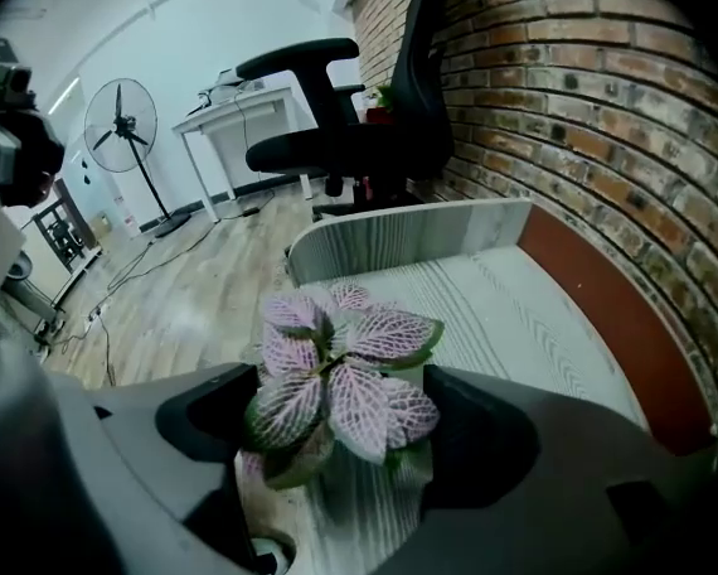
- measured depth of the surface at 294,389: 0.068 meters
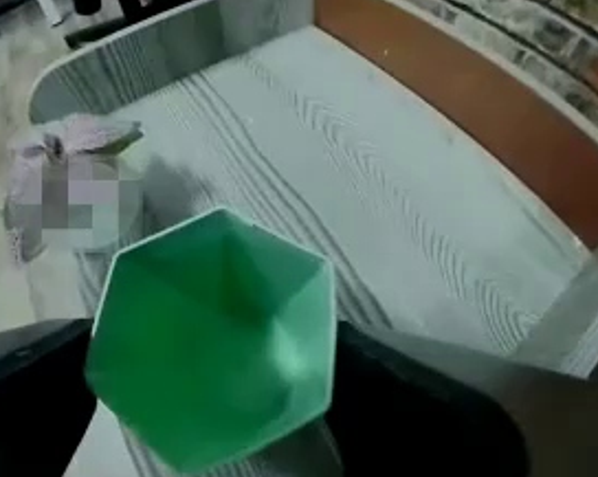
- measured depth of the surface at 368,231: 0.204 meters
